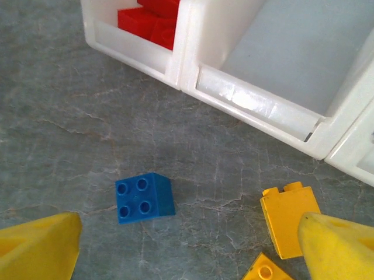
Operator: Euclidean distance, fingertips → the lone blue lego @ <144, 197> (cm)? Return JSON.
Robot: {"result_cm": 7.7}
Operator: From the wrist camera, does the yellow lego @ <289, 217> show up left or right of the gripper? Return JSON.
Robot: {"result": "right"}
Operator: Can you tell how far the yellow lego @ <289, 217> is from the camera (cm)? Return JSON.
Robot: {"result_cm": 14.4}
